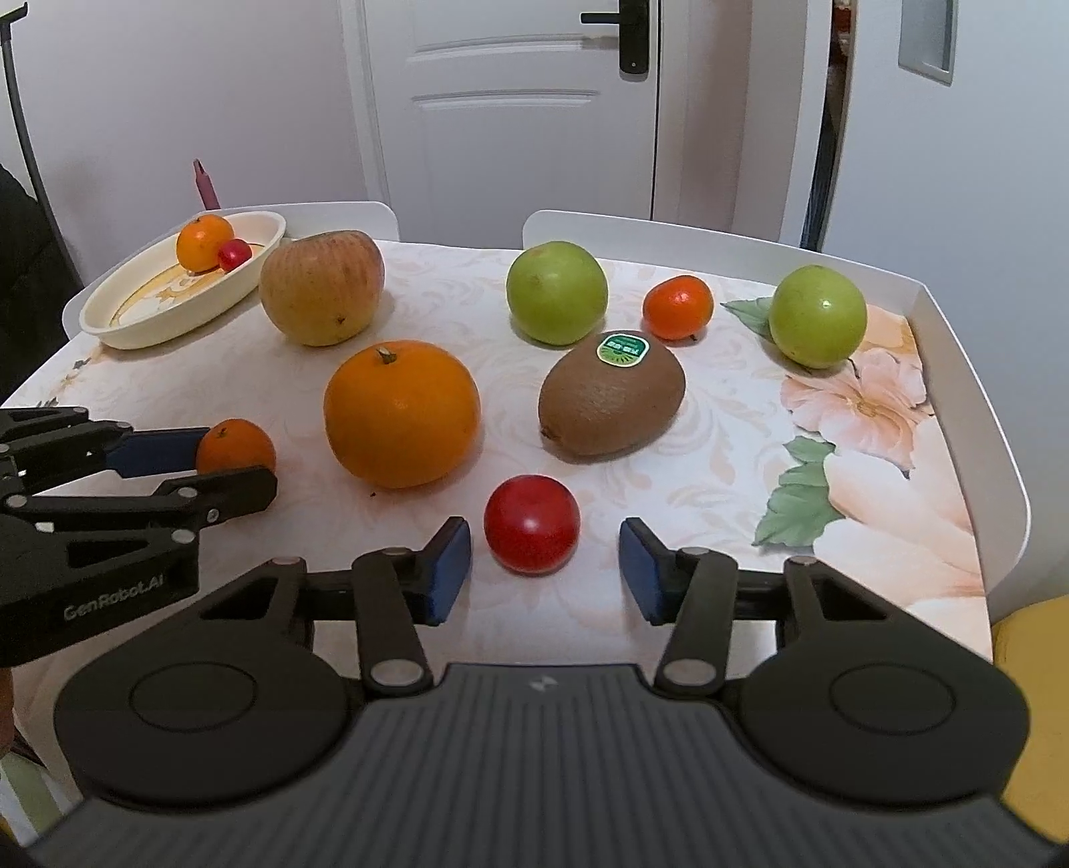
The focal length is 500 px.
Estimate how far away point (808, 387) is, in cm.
23.1
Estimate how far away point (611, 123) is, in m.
1.006
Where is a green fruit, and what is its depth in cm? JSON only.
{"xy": [558, 288], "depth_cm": 23.8}
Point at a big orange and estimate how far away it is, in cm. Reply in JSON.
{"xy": [402, 402], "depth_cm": 16.7}
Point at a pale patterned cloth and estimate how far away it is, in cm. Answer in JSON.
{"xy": [699, 486], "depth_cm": 19.0}
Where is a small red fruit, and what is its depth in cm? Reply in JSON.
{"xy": [532, 517], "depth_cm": 13.6}
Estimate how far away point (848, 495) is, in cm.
17.9
